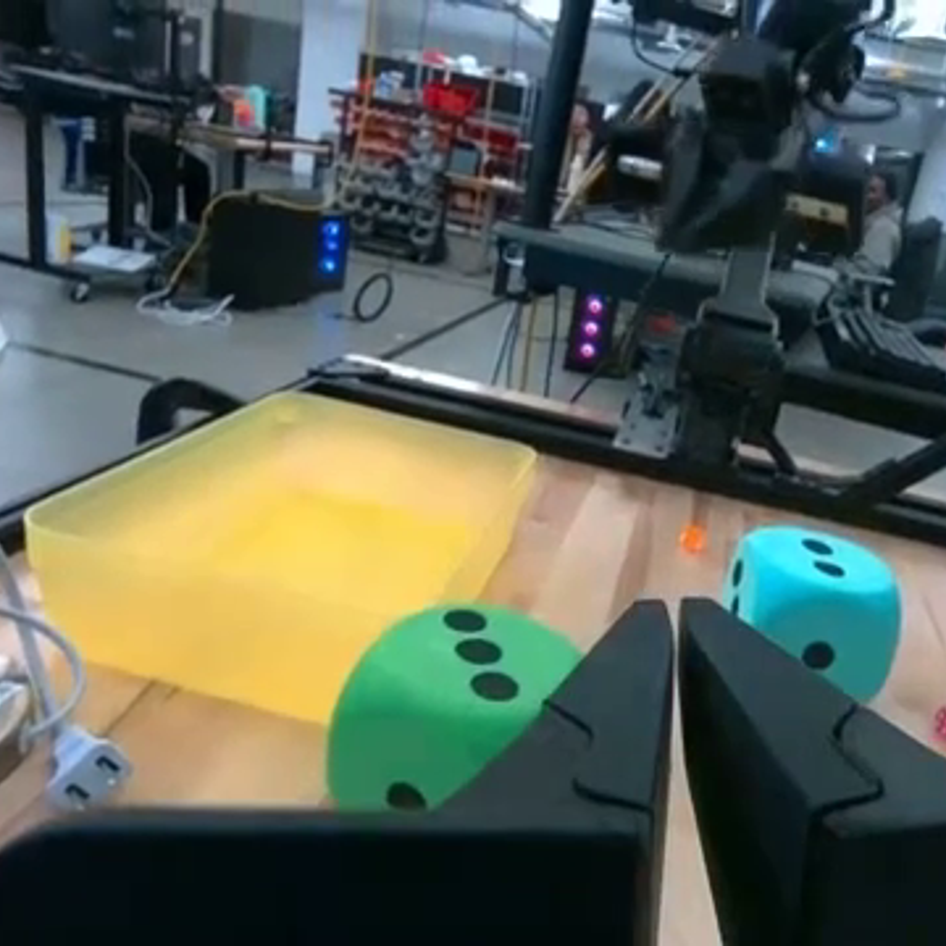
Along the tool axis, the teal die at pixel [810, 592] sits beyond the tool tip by 28.3 centimeters.
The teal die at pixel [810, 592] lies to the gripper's right.
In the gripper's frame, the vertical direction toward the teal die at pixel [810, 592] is down.
